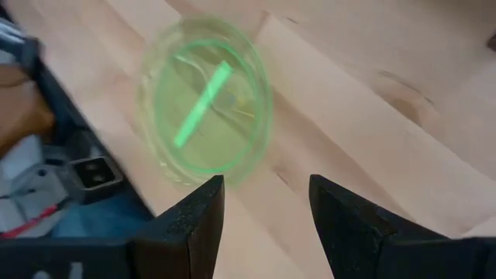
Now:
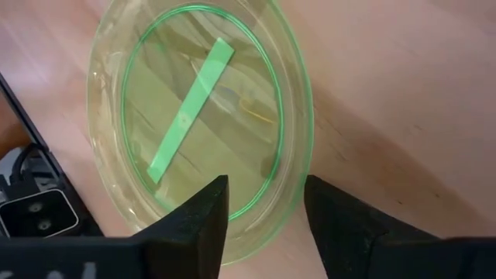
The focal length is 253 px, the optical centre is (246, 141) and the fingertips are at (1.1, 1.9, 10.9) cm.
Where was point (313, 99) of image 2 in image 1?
[273, 101]
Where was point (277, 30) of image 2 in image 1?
[255, 60]
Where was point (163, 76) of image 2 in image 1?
[186, 80]
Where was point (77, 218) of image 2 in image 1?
[115, 177]
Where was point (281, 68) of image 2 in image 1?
[258, 82]
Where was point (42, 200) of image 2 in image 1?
[93, 163]
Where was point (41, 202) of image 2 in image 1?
[93, 164]
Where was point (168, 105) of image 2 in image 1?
[189, 99]
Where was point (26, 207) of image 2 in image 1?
[85, 166]
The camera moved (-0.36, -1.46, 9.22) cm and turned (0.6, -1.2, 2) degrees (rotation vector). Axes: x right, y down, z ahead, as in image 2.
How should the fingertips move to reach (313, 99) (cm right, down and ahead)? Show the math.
In image 1: (273, 101)
Lens distortion: small
Corrected for the turn = (273, 101) rotated by (-0.6, 1.2, -2) degrees = (277, 103)
Disparity in x = 277 - 313 = -36 px
Pixels from centre = 277 - 246 = 31 px
Depth = (focal length · move right - pixels from centre · move ahead) / disparity = (253 · (-0.36) - 31 · 9.22) / (-36) = (-91.08 - 285.82) / (-36) = -376.9 / (-36) = 10.5 cm
Right of the camera = (x - centre x) · depth / focal length = (313 - 246) · 10.5 / 253 = 2.8 cm
Down from the camera = (y - centre y) · depth / focal length = (99 - 141) · 10.5 / 253 = -1.7 cm
Offset = (right, down, depth) - fingertips = (2.8, -1.7, 10.5) - (1.1, 1.9, 10.9) = (1.7, -3.6, -0.4) cm
Between the fingers? no
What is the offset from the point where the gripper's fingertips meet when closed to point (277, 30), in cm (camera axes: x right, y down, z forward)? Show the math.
In image 1: (255, 60)
Lens distortion: small
Corrected for the turn = (255, 60) rotated by (-0.6, 1.2, -2) degrees = (257, 62)
Disparity in y = 62 - 30 = 32 px
Pixels from centre = 62 - 141 = -79 px
Depth = (focal length · move down - pixels from centre · move ahead) / disparity = (253 · (-1.46) - (-79) · 9.22) / 32 = (-369.38 - (-728.38)) / 32 = 359 / 32 = 11.2 cm
Right of the camera = (x - centre x) · depth / focal length = (277 - 246) · 11.2 / 253 = 1.4 cm
Down from the camera = (y - centre y) · depth / focal length = (30 - 141) · 11.2 / 253 = -4.9 cm
Offset = (right, down, depth) - fingertips = (1.4, -4.9, 11.2) - (1.1, 1.9, 10.9) = (0.3, -6.8, 0.3) cm
Between the fingers? no
